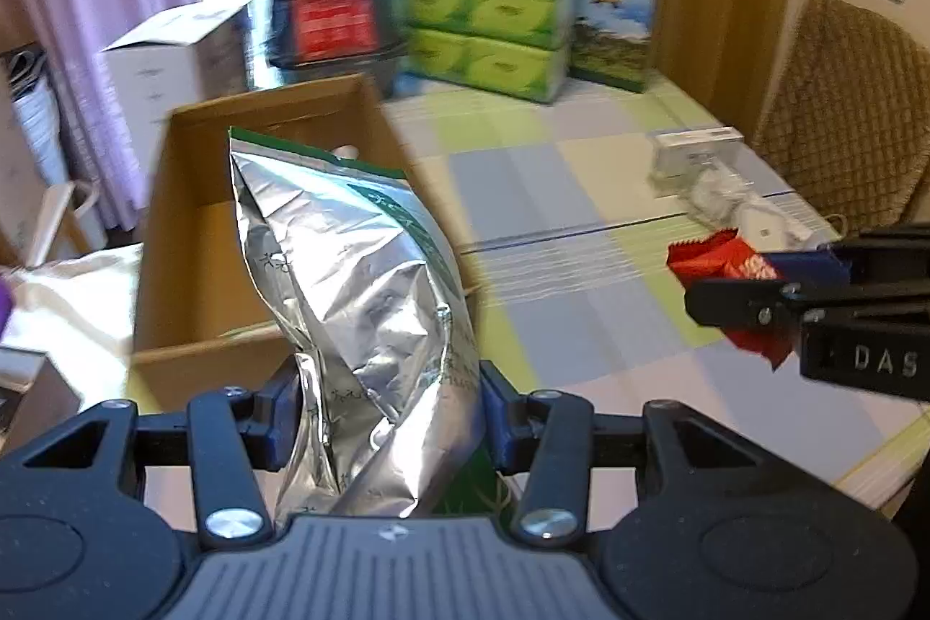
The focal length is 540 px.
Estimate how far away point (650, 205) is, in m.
0.56
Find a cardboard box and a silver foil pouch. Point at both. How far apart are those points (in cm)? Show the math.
Cardboard box: at (184, 55), depth ≈ 53.4 cm
Silver foil pouch: at (352, 269), depth ≈ 14.2 cm
Offset in the image plane ≈ 30.1 cm
Depth offset = 53.4 - 14.2 = 39.2 cm
Straight-line distance = √(offset in the image plane² + depth offset²) = √(30.1² + 39.2²) = 49.4 cm
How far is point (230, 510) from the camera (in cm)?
6.2
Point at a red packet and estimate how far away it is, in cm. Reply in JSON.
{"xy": [717, 257], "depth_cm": 18.0}
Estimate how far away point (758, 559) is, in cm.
4.4
